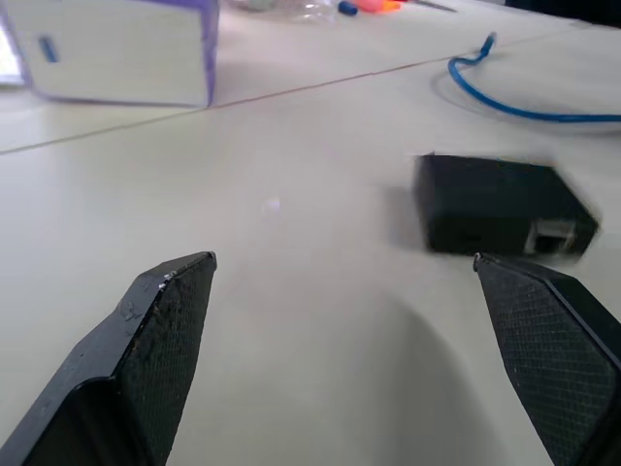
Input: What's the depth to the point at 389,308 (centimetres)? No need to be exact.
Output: 13 cm
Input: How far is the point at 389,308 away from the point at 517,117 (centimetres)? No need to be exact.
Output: 21 cm
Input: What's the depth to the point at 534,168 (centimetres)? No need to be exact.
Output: 16 cm
